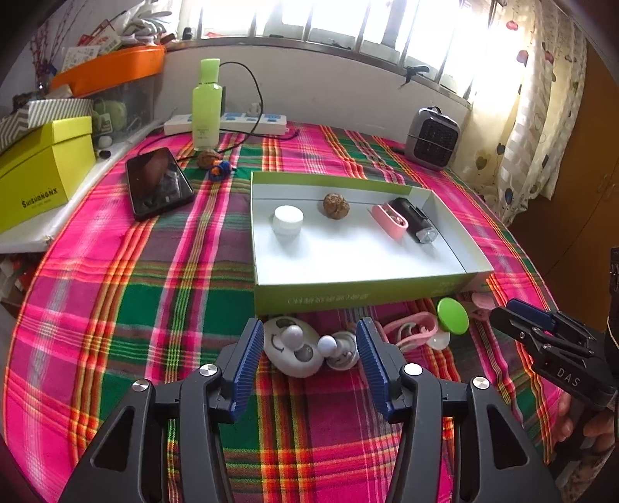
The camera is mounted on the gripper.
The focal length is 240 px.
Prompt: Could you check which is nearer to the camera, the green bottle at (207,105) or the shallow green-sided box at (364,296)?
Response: The shallow green-sided box is closer to the camera.

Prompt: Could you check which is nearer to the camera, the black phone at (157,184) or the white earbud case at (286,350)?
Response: The white earbud case is closer to the camera.

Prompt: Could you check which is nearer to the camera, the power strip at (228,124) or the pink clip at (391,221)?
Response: The pink clip is closer to the camera.

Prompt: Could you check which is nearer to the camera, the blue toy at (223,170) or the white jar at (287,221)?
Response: The white jar is closer to the camera.

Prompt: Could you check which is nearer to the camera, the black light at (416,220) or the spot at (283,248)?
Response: The spot at (283,248) is closer to the camera.

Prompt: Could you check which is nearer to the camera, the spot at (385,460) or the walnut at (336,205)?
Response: The spot at (385,460) is closer to the camera.

